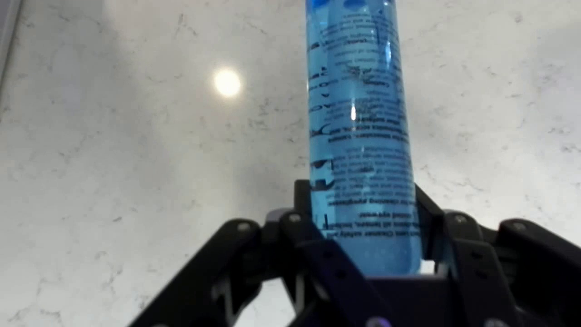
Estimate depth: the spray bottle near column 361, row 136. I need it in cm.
about 13.8 cm
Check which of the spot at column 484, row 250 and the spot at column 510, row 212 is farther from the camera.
the spot at column 510, row 212
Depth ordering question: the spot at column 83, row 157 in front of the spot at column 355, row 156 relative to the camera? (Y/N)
N
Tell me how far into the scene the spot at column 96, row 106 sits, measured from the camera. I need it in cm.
about 23.6 cm
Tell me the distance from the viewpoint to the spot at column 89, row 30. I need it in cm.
about 24.7 cm
